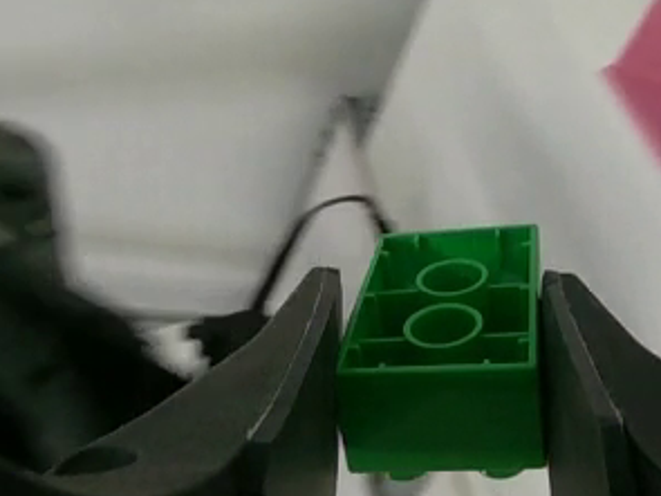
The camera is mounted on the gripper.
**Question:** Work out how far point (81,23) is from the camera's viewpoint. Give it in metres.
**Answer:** Along the camera's viewing axis, point (81,23) is 0.843 metres out.

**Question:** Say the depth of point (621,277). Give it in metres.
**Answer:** Point (621,277) sits 0.471 metres from the camera.

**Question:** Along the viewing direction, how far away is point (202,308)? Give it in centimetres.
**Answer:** The distance from the camera to point (202,308) is 114.9 centimetres.

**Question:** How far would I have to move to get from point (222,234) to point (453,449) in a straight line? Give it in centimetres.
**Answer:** The straight-line distance between point (222,234) and point (453,449) is 94.6 centimetres.

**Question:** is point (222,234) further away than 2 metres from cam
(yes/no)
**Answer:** No.

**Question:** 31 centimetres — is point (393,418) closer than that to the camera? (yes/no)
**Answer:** Yes.

